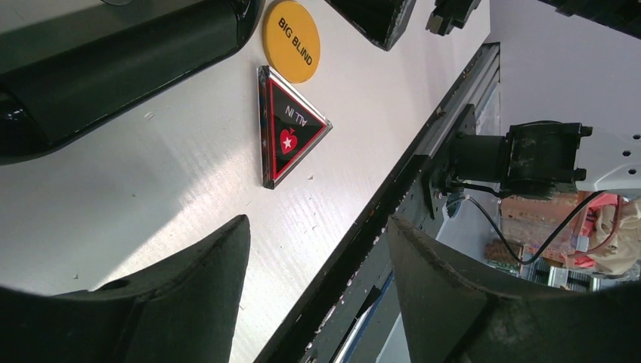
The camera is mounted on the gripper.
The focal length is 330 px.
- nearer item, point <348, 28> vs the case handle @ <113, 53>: The case handle @ <113, 53>.
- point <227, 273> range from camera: 11.1 centimetres.
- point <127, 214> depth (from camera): 13.9 centimetres.
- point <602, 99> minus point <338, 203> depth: 31.5 centimetres.
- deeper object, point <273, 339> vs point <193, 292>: Point <273, 339>.
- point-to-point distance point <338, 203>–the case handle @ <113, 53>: 18.5 centimetres.
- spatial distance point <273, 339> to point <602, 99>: 69.0 centimetres.
